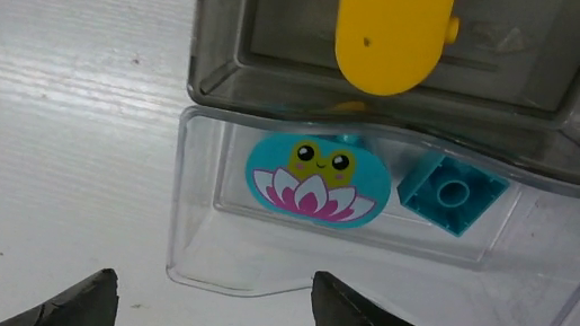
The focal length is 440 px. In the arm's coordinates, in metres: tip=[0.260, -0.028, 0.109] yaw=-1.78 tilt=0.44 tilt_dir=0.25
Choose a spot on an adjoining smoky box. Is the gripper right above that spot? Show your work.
Adjoining smoky box: pixel (232, 37)
Spot straight below the gripper: (258, 175)
Error right in the picture ≈ -0.012 m
Error up in the picture ≈ 0.069 m
Picture right, in the arm's axes = (cos(yaw), sin(yaw)) = (cos(-1.78), sin(-1.78)) = (-0.208, -0.978)
Picture up, in the arm's axes = (-sin(yaw), cos(yaw)) = (0.978, -0.208)
Move = error right × picture right + error up × picture up = -0.012 × (-0.208, -0.978) + 0.069 × (0.978, -0.208) = (0.070, -0.003) m
New position = tip + move = (0.260, -0.028) + (0.070, -0.003) = (0.330, -0.031) m
Length of the move = √(0.070² + (-0.003)²) = 0.070 m
Lined up (within 0.02 m)? 0.070 ≥ 0.02, so no
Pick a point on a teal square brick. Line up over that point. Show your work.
Teal square brick: pixel (453, 192)
Spot straight below the gripper: (258, 175)
Error right in the picture ≈ 0.090 m
Error up in the picture ≈ 0.008 m (as if seen from straight overhead; perspective puts the point's pixel below the landing spot)
Picture right, in the arm's axes = (cos(yaw), sin(yaw)) = (cos(-1.78), sin(-1.78)) = (-0.208, -0.978)
Picture up, in the arm's axes = (-sin(yaw), cos(yaw)) = (0.978, -0.208)
Move = error right × picture right + error up × picture up = 0.090 × (-0.208, -0.978) + 0.008 × (0.978, -0.208) = (-0.011, -0.090) m
New position = tip + move = (0.260, -0.028) + (-0.011, -0.090) = (0.249, -0.118) m
Length of the move = √((-0.011)² + (-0.090)²) = 0.091 m
Already lined up (within 0.02 m)? 0.091 ≥ 0.02, so no
